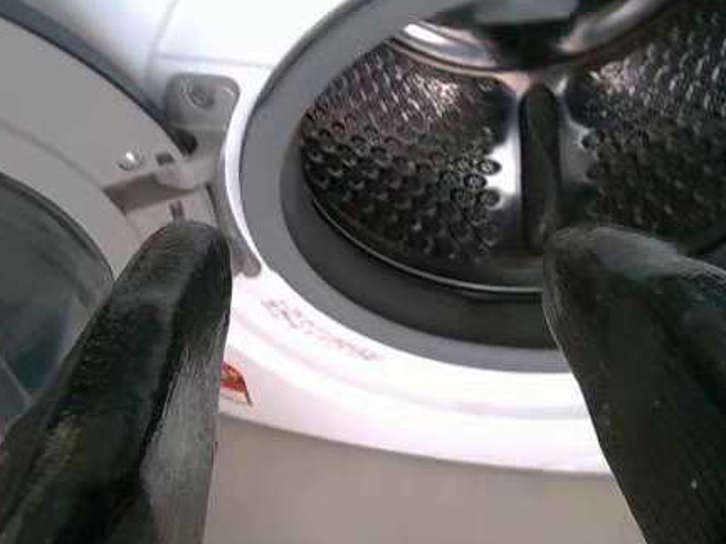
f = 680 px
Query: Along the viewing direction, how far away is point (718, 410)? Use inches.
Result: 2.4 inches.
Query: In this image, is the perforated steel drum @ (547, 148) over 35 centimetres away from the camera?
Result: Yes.
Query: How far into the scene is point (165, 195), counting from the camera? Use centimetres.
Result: 34.7 centimetres.
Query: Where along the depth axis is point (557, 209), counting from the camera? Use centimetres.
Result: 61.0 centimetres.
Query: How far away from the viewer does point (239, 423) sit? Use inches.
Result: 29.7 inches.
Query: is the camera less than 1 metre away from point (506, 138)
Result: Yes.
